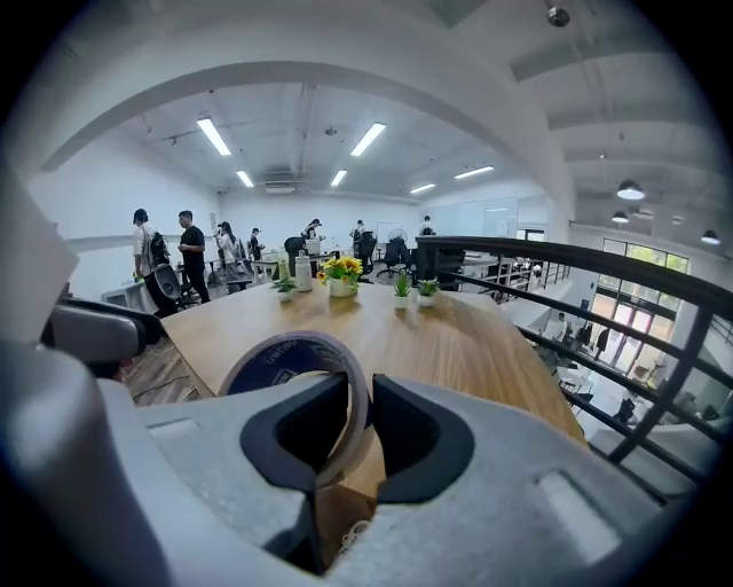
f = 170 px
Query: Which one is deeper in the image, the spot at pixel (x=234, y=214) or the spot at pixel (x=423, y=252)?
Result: The spot at pixel (x=234, y=214)
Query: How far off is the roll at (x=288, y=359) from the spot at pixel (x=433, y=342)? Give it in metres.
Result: 0.36 m
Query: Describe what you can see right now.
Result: A gripper holds a roll of tape at a wooden table with small potted plants, in a bright white office with people in the background and a railing overlooking a lower floor.
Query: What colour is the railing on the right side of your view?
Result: Black
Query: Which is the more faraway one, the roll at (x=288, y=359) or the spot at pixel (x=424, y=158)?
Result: The spot at pixel (x=424, y=158)
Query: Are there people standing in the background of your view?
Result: Yes, several people are standing in the room beyond the table.
